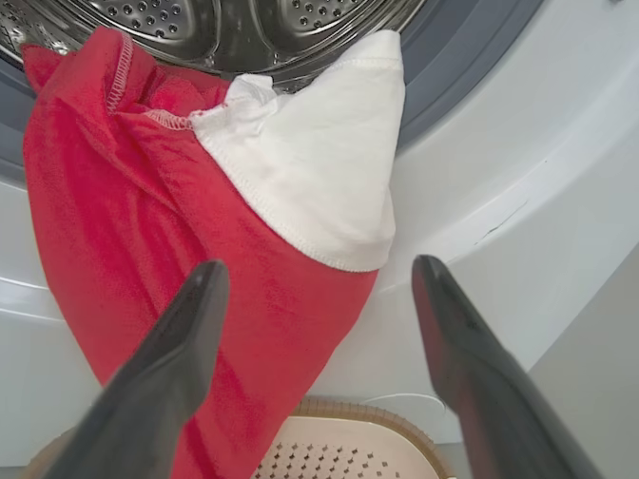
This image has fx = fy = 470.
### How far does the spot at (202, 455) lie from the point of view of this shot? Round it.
12 inches.

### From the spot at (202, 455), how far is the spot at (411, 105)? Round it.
10 inches.

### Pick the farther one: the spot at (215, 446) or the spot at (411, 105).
The spot at (215, 446).

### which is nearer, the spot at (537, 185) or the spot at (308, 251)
The spot at (308, 251).

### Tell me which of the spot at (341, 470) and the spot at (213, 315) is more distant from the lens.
The spot at (341, 470).

